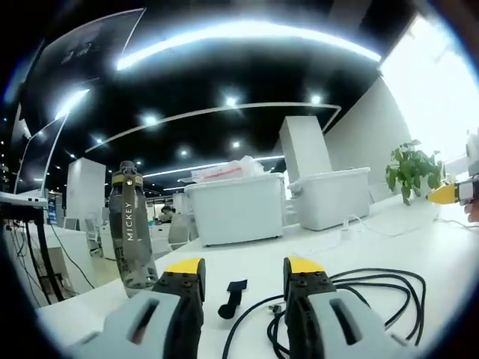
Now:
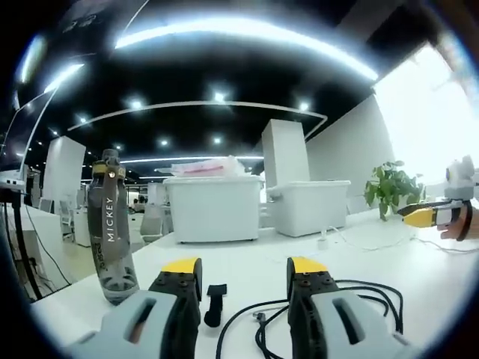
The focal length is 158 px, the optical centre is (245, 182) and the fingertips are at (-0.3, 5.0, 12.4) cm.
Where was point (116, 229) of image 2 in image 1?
[135, 230]
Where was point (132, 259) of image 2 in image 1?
[153, 260]
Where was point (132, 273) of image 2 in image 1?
[154, 273]
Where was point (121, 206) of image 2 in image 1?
[141, 210]
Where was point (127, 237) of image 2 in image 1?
[147, 238]
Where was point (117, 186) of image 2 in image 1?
[135, 192]
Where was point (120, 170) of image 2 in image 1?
[137, 177]
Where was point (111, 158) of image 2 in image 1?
[128, 168]
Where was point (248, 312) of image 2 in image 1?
[264, 305]
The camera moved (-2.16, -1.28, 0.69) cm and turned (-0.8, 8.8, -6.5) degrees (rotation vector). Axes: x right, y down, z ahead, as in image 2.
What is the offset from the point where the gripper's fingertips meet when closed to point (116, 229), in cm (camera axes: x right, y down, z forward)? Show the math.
Same point in image 1: (135, 230)
Lens distortion: too large to triangulate
Depth ≈ 13.7 cm
Right of the camera ≈ -15.6 cm
Down from the camera ≈ 5.8 cm
Offset = (right, down, depth) - fingertips = (-15.6, 5.8, 13.7) - (-0.3, 5.0, 12.4) = (-15.3, 0.8, 1.3) cm
Between the fingers? no
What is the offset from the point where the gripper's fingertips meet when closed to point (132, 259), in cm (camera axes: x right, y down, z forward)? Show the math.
Same point in image 1: (153, 260)
Lens distortion: too large to triangulate
Depth ≈ 18.5 cm
Right of the camera ≈ -18.4 cm
Down from the camera ≈ 12.5 cm
Offset = (right, down, depth) - fingertips = (-18.4, 12.5, 18.5) - (-0.3, 5.0, 12.4) = (-18.1, 7.5, 6.1) cm
Between the fingers? no
